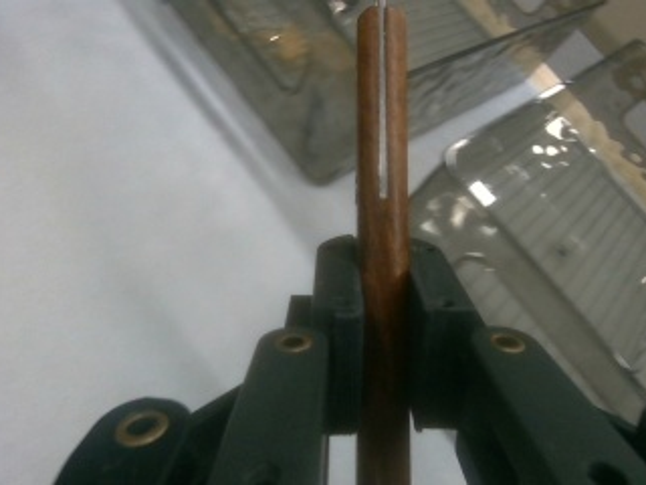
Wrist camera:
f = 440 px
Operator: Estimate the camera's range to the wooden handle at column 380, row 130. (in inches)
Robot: I'd say 3.2 in.
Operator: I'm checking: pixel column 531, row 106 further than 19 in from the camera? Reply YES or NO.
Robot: NO
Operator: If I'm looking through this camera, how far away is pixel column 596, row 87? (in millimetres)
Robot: 326 mm, roughly.
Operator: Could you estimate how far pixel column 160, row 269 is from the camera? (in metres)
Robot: It's 0.177 m away.
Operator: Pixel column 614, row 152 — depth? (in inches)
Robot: Estimated at 13.4 in.
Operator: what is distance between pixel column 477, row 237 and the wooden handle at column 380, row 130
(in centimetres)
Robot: 8.9 cm
